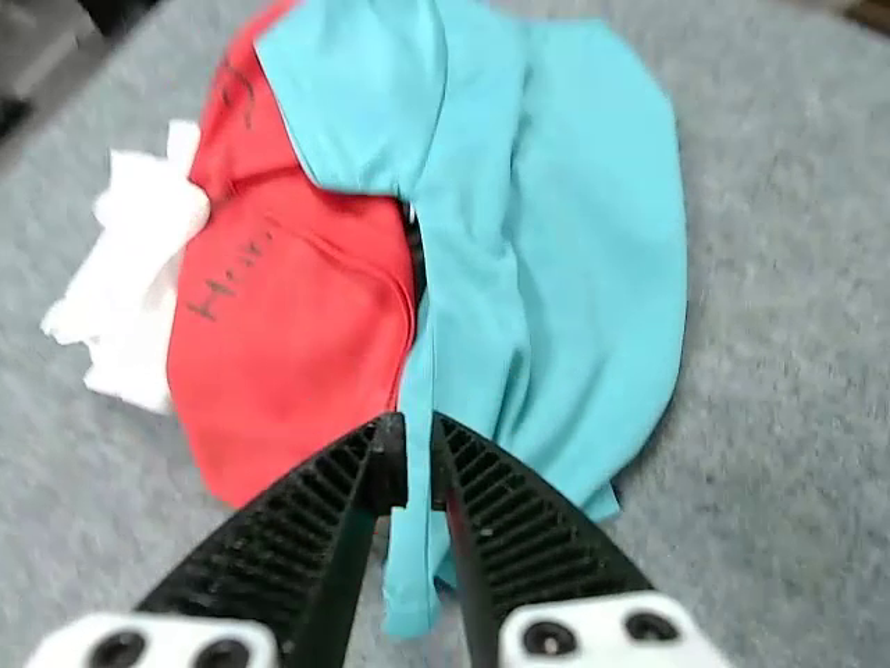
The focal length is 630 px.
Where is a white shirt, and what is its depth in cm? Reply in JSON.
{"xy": [132, 279], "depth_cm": 31.3}
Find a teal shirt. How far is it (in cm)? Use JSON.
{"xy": [556, 238], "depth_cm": 29.3}
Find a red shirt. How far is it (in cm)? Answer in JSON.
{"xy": [292, 320], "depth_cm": 28.5}
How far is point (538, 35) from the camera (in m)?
0.331
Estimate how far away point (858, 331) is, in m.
0.293
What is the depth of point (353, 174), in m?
0.287
